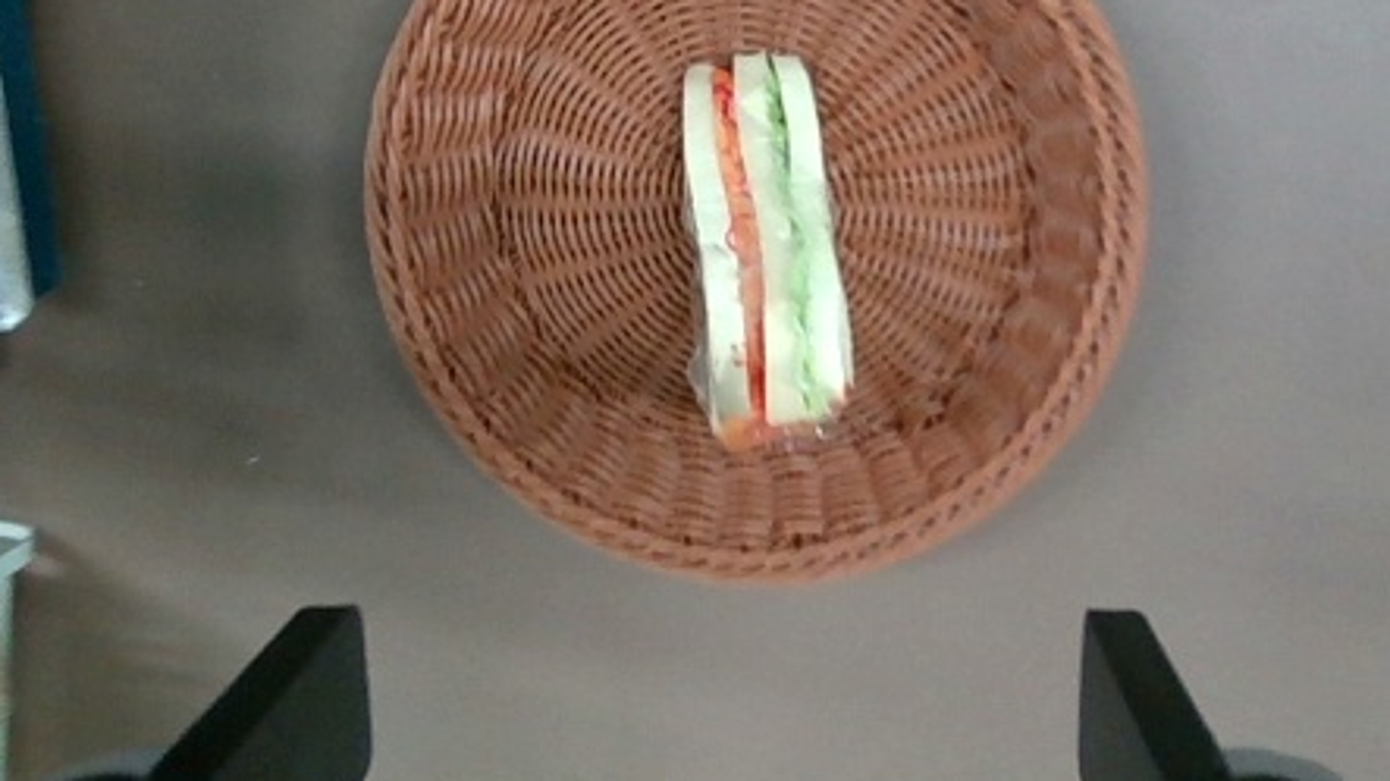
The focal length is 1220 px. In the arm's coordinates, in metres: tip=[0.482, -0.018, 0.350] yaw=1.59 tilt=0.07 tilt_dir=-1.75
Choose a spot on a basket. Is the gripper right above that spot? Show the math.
Basket: pixel (566, 192)
Going straight down, the gripper lands at: (839, 273)
Error right in the picture ≈ -0.117 m
Error up in the picture ≈ 0.019 m
Picture right, in the arm's axes = (cos(yaw), sin(yaw)) = (cos(1.59), sin(1.59)) = (-0.019, 1.000)
Picture up, in the arm's axes = (-sin(yaw), cos(yaw)) = (-1.000, -0.019)
Move = error right * picture right + error up * picture up = -0.117 * (-0.019, 1.000) + 0.019 * (-1.000, -0.019) = (-0.017, -0.117) m
Target = tip + move = (0.482, -0.018) + (-0.017, -0.117) = (0.465, -0.135) m
Distance to move = sqrt((-0.017)^2 + (-0.117)^2) = 0.118 m
Lined up (within 0.02 m)? 0.118 >= 0.02, so no
